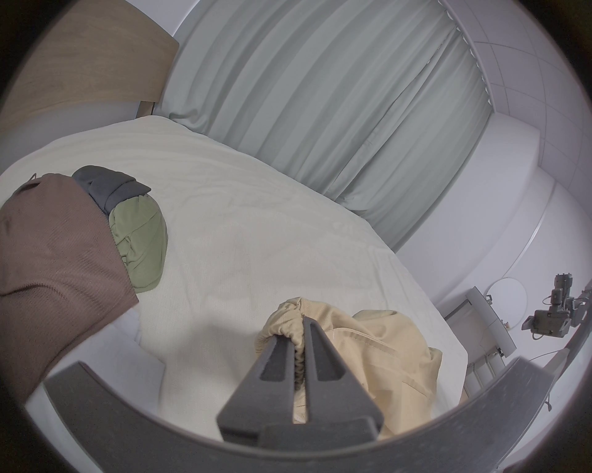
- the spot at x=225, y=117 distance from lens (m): 0.801
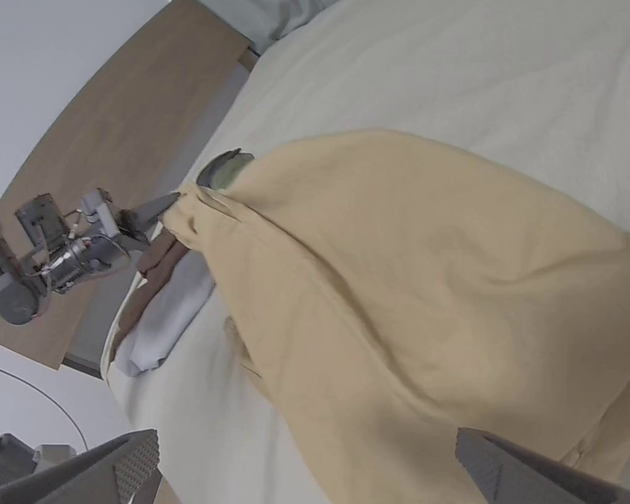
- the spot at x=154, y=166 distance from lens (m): 1.026
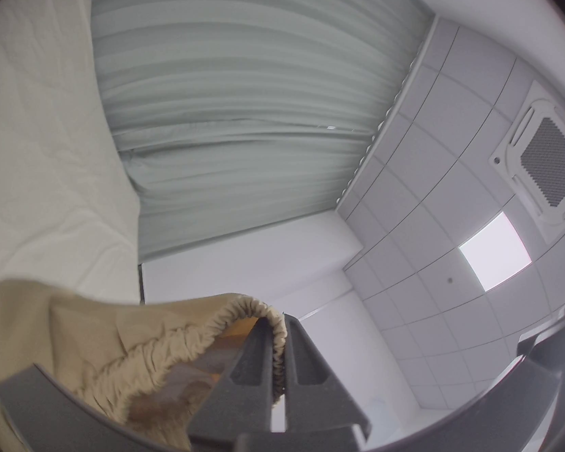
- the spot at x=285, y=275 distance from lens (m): 2.075
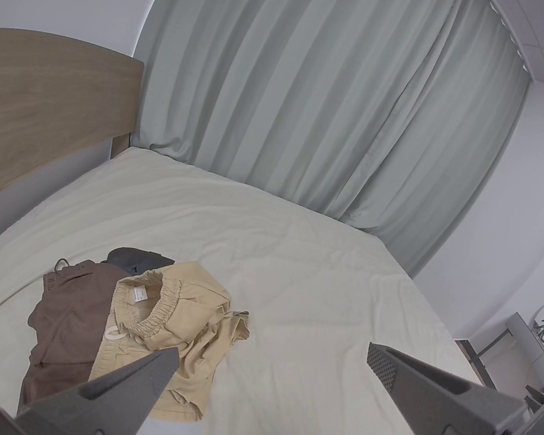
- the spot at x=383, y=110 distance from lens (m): 1.163
